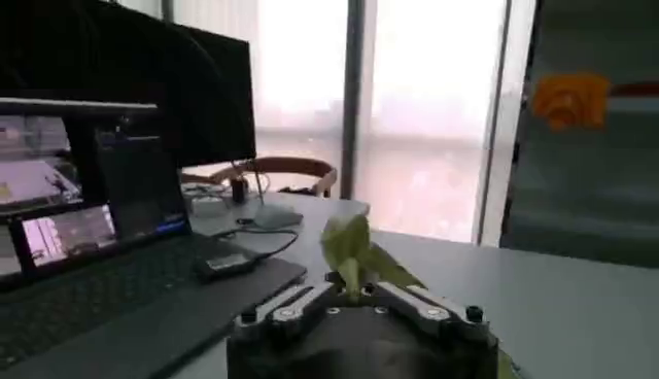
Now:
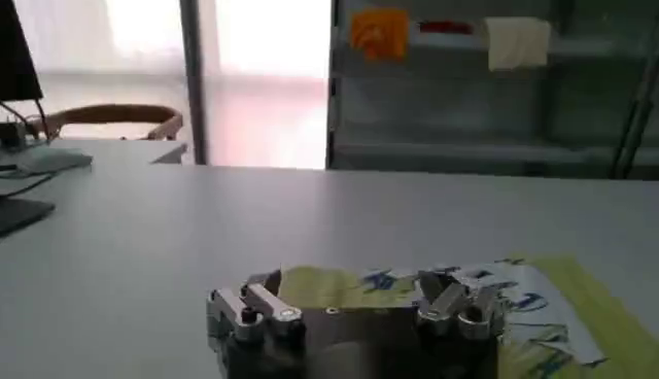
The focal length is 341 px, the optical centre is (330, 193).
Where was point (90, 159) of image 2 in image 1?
[301, 217]
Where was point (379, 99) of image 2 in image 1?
[547, 165]
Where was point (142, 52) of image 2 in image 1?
[307, 113]
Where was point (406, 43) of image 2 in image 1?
[605, 110]
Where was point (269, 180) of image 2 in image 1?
[486, 261]
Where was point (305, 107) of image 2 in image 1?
[455, 168]
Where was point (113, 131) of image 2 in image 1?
[274, 180]
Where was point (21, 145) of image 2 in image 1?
[244, 199]
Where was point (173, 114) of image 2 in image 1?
[330, 170]
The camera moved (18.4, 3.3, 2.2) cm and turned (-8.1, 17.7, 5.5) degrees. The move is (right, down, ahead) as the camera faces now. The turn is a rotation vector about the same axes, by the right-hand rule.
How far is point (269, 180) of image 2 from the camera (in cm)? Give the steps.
Match in image 1: (486, 261)
Lens distortion: small
With the camera's turn undone = (486, 261) rotated by (8.1, -17.7, -5.5) degrees = (373, 199)
Shift in x = 373 - 269 = 104 px
Pixels from centre = 373 - 330 = 43 px
Depth = (focal length · move right - pixels from centre · move ahead) / shift = (341 · 18.4 - 43 · 2.2) / 104 = (6274.4 - 94.6) / 104 = 6179.8 / 104 = 59.4 cm
